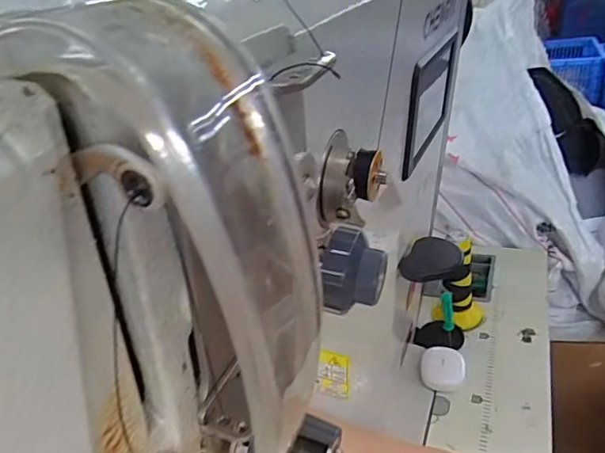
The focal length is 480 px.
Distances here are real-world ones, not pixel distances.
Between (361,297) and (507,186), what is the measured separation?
2.218 feet

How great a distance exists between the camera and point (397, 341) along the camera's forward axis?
0.60 meters

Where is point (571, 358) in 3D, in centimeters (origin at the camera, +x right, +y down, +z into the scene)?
(39.6, 19.4, 71.3)

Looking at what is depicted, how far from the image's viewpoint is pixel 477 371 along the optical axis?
54.1cm

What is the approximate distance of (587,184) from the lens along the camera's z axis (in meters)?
0.75

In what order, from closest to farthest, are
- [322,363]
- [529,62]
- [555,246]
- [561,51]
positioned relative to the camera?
[322,363], [555,246], [529,62], [561,51]

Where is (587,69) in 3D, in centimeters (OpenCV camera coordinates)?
(126.6, -69.9, 215.4)

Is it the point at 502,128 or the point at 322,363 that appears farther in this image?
the point at 502,128

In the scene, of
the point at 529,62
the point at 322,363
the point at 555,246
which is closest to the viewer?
the point at 322,363

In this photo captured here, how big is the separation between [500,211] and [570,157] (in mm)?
138

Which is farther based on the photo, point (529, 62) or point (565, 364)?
point (529, 62)

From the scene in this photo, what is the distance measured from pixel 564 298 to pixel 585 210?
0.480ft

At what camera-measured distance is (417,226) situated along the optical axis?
0.78m

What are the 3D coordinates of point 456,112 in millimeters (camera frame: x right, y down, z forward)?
(261, -192, 820)

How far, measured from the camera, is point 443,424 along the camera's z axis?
49.1 cm

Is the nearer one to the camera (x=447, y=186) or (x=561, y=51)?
(x=447, y=186)

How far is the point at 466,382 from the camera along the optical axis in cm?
52.7

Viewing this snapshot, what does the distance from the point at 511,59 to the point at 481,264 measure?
0.34 m

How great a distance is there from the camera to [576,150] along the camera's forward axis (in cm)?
72.9

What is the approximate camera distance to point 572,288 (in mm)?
769

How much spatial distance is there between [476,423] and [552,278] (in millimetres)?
328

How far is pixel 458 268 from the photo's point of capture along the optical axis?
1.262 feet

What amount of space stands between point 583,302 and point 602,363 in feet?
0.34
